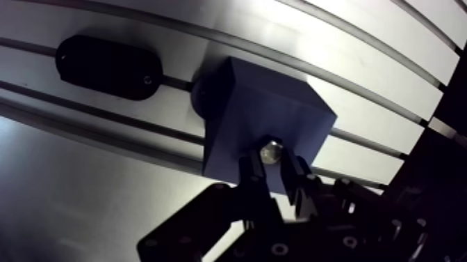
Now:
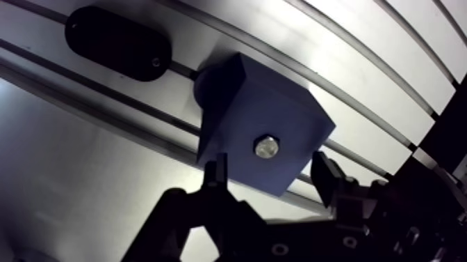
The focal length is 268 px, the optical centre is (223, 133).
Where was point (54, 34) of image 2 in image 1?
[47, 68]
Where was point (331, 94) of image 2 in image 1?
[331, 83]
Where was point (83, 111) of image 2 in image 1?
[87, 137]
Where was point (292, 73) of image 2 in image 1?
[287, 68]
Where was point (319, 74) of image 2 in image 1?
[315, 65]
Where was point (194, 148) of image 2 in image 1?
[201, 158]
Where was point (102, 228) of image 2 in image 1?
[125, 246]
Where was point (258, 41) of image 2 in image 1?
[247, 41]
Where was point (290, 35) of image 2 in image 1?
[277, 31]
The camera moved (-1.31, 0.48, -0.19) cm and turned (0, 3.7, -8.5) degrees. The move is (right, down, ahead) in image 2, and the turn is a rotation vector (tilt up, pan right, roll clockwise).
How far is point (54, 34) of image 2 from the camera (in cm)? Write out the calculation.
Match in image 1: (47, 68)
Lens distortion: too large to triangulate
Depth: about 20.4 cm
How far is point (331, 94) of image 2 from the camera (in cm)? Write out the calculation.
Match in image 1: (331, 83)
Lens distortion: too large to triangulate
Depth: about 24.5 cm
